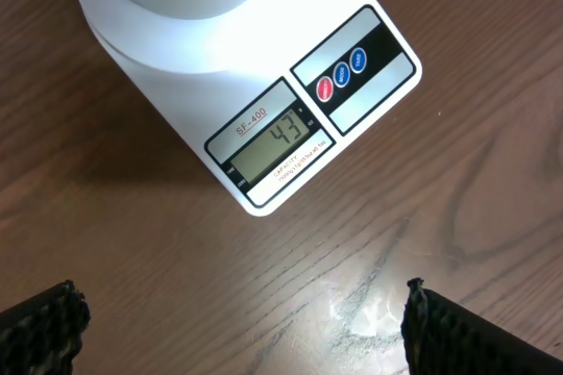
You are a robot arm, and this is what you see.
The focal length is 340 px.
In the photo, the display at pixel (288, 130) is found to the right of the gripper.
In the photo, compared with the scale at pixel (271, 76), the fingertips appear lower.
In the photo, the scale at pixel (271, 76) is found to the right of the gripper.
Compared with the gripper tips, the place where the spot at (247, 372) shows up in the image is lower.
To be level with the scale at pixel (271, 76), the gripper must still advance 15.1 cm.
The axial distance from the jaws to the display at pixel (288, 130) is 14.0 cm.
